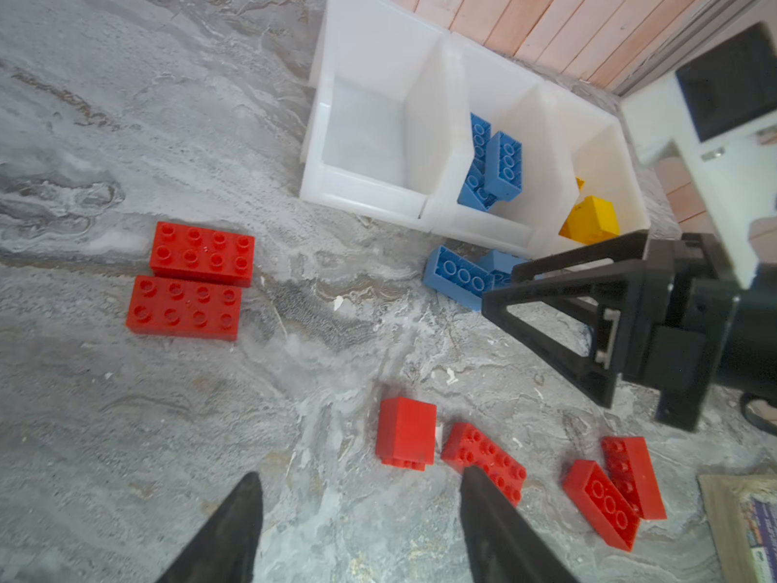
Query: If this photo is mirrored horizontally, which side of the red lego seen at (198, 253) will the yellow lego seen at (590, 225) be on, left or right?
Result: left
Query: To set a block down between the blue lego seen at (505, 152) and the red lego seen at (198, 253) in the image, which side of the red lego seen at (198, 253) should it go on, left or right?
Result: right
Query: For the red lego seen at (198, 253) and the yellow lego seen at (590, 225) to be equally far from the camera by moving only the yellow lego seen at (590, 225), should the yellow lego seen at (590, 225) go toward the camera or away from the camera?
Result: toward the camera
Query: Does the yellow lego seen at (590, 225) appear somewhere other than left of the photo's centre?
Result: yes
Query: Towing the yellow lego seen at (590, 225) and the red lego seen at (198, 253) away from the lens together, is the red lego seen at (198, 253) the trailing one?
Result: yes
